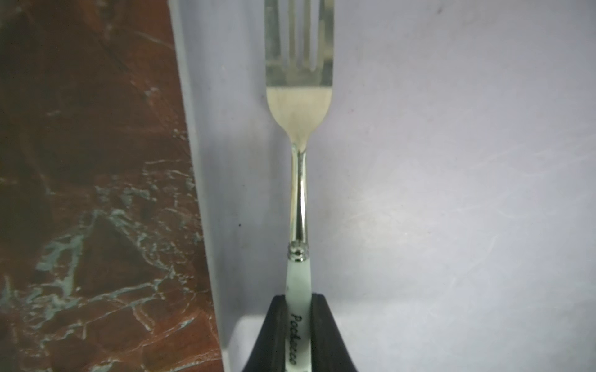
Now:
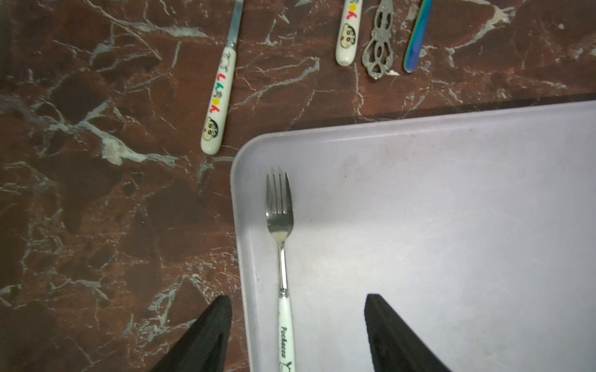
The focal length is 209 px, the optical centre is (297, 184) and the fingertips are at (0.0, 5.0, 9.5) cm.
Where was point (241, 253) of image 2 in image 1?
[203, 169]
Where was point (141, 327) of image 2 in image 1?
[29, 297]
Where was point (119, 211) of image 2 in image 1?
out of view
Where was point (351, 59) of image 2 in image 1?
out of view
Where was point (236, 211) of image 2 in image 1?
[187, 82]
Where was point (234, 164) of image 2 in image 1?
out of view
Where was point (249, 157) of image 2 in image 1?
out of view
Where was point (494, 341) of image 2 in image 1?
out of view
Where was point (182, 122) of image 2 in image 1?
out of view
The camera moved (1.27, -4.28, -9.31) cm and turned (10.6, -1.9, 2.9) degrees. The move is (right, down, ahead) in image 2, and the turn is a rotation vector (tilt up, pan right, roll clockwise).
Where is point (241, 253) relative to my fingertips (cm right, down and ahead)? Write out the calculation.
Same point in image 1: (203, 169)
Lens distortion: small, but non-square pixels can throw off triangulation
Depth by eye ≈ 17.6 cm
Right of the camera ≈ -4.7 cm
Down from the camera ≈ 5.4 cm
Offset = (right, down, depth) − fingertips = (-4.7, 5.4, 17.6) − (0.0, 5.0, 9.5) = (-4.7, 0.4, 8.1) cm
Between the fingers? no
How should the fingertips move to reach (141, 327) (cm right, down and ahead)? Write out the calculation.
Same point in image 1: (29, 297)
Lens distortion: small
Without the rotation = (29, 297) rotated by (-10.6, 1.9, -2.9) degrees = (20, 362)
Parallax in x = 20 − 141 = -121 px
Pixels from centre = 20 − 297 = -277 px
Depth = (focal length × move right − pixels from centre × move ahead) / parallax = (209 × 1.27 − (-277) × (-9.31)) / (-121) = (265.43 − 2578.87) / (-121) = -2313.44 / (-121) = 19.1 cm
Right of the camera ≈ -14.3 cm
Down from the camera ≈ 12.2 cm
Offset = (right, down, depth) − fingertips = (-14.3, 12.2, 19.1) − (0.0, 5.0, 9.5) = (-14.3, 7.2, 9.6) cm
Between the fingers? no
